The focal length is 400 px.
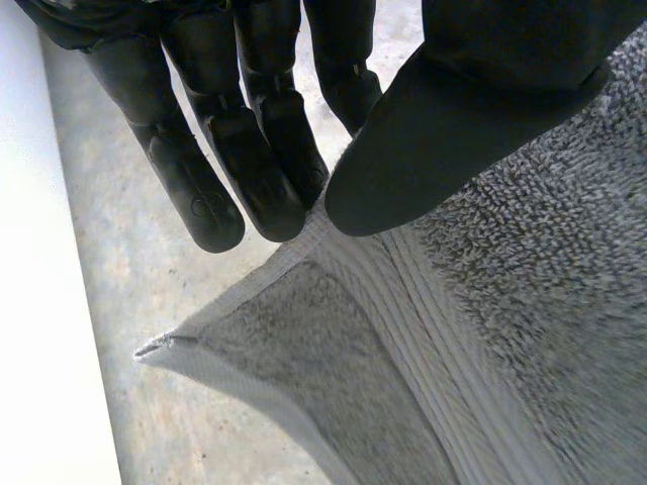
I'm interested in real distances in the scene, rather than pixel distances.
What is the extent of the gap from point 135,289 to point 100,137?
0.311m

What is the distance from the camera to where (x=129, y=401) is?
1.863 feet

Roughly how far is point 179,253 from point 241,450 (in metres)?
0.316

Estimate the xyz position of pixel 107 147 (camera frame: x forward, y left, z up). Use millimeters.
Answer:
(725, 399, 182)

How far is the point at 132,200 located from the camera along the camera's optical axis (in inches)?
27.28

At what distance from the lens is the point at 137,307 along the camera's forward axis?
62.1 centimetres

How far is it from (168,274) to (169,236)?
0.066 metres

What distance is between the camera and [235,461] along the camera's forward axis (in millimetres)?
527

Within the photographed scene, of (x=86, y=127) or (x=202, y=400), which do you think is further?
(x=86, y=127)

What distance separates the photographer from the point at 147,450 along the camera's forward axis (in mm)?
541

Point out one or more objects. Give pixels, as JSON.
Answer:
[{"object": "grey towel", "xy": [505, 322]}]

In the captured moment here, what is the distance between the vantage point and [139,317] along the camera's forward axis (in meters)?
0.615

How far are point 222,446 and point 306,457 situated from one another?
0.380 ft

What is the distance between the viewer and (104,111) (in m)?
0.751

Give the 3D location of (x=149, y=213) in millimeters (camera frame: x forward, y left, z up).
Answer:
(682, 302, 56)

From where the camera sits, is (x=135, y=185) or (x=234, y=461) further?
(x=135, y=185)

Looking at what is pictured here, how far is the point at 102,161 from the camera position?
0.716 meters
